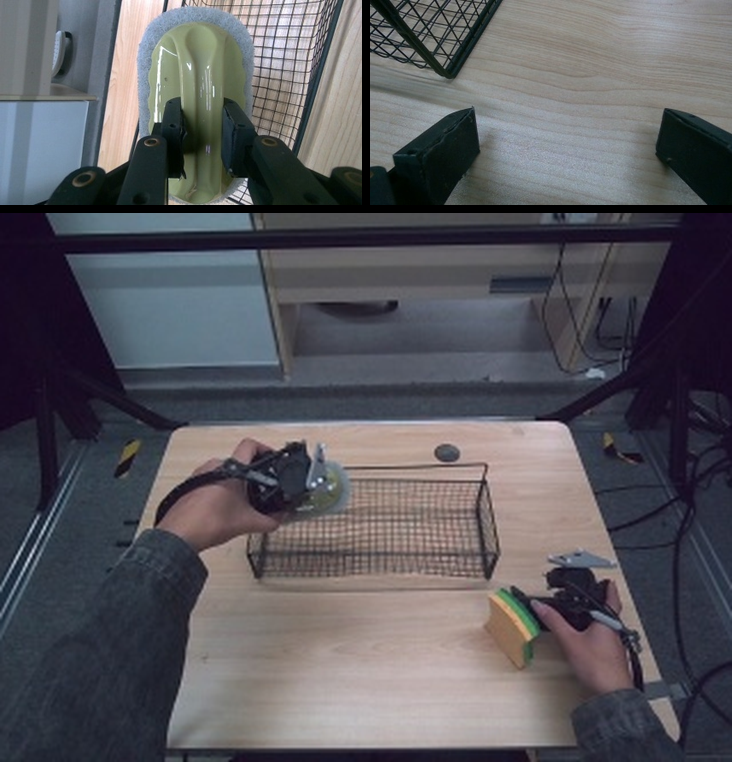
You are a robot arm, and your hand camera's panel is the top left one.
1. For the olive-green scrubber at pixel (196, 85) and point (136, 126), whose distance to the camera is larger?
Point (136, 126) lies farther out.
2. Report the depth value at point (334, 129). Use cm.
Around 20.2 cm.
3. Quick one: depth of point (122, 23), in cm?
It's about 38.5 cm away.
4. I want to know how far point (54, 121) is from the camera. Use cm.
The camera is 120.1 cm from point (54, 121).
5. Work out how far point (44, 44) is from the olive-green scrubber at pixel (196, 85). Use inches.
I'd say 52.7 in.
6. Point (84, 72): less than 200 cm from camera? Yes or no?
yes
